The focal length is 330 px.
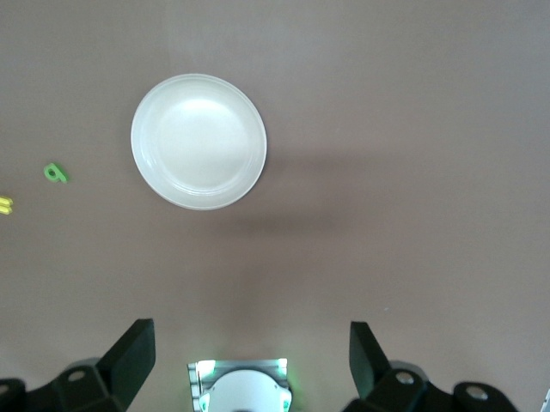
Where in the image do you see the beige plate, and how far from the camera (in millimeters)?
(198,142), 506 millimeters

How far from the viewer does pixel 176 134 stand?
501 millimetres

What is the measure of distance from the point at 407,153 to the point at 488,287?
31.1cm

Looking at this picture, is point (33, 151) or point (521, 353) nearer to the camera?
point (33, 151)

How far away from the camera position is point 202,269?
1.910 ft

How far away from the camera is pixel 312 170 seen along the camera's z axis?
0.53m

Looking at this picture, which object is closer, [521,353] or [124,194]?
[124,194]

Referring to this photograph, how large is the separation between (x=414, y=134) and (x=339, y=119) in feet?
0.39

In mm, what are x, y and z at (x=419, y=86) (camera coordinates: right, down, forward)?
(211, -180, 490)

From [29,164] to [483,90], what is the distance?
704mm

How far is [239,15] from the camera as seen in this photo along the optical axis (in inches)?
17.83

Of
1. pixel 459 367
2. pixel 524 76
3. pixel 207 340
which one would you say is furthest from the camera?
pixel 459 367

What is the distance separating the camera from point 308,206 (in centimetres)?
54.9

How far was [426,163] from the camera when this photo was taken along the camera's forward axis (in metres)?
0.53

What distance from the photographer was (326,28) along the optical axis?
1.514 ft

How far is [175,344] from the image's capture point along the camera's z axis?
63.3 cm

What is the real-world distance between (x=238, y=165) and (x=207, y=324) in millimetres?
310

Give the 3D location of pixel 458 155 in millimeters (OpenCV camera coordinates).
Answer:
(289, -82, 527)
